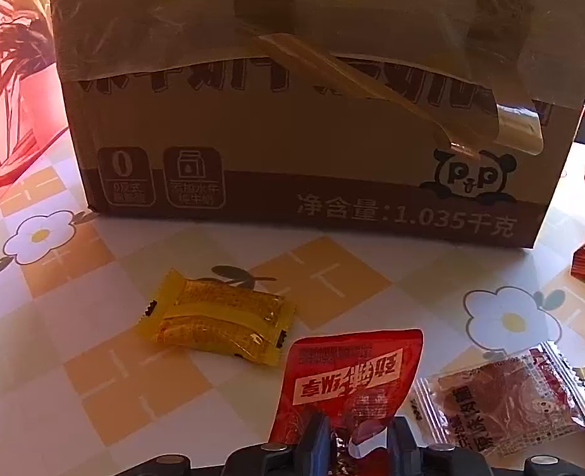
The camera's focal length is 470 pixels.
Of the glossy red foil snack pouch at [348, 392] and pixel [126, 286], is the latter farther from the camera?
yes

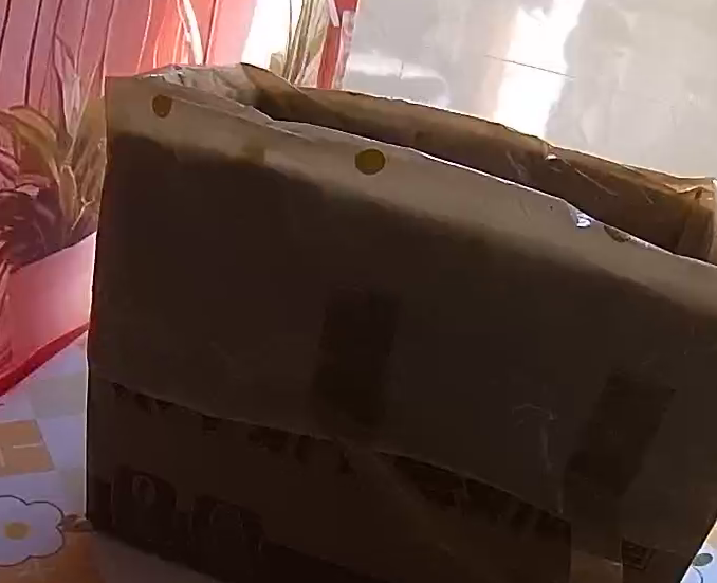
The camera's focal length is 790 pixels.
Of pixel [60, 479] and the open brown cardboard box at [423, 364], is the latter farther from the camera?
no

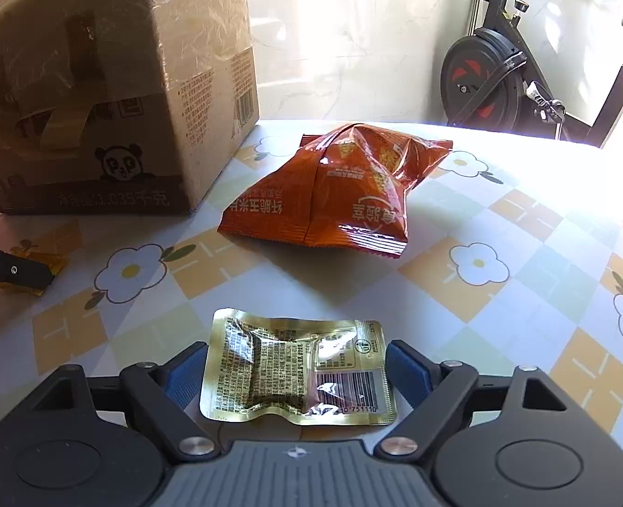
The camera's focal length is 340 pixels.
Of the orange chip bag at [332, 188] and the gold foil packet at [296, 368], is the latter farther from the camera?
no

